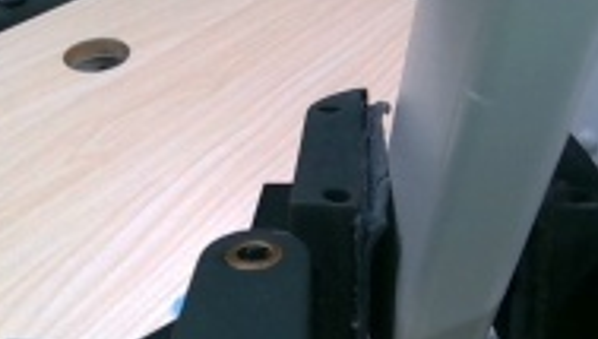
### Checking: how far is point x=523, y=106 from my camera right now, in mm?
About 62 mm.

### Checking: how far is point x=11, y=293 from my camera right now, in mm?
About 373 mm.

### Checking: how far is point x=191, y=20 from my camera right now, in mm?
About 585 mm.

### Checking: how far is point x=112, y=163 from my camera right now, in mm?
About 449 mm.

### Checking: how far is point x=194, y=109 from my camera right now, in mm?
About 491 mm.

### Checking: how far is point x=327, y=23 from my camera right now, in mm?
About 587 mm.

